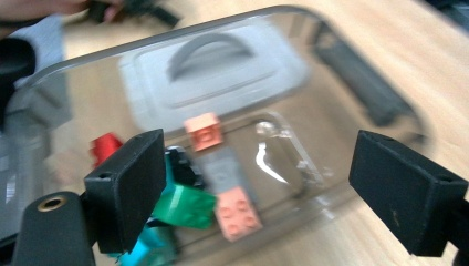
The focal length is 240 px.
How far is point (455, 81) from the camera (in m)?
0.34
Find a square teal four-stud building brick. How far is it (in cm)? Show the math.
Location: (185, 207)
Edge pixels: (180, 225), (189, 188)
Size in pixels = sqrt((189 - 180)^2 + (225 - 188)^2) = 38 px
Actual size: about 3.3 cm
Distance from the camera = focal length * actual size / size in pixels = 240 * 3.3 / 38 = 20.8 cm
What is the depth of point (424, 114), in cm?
30.8
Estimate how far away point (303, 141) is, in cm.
28.6
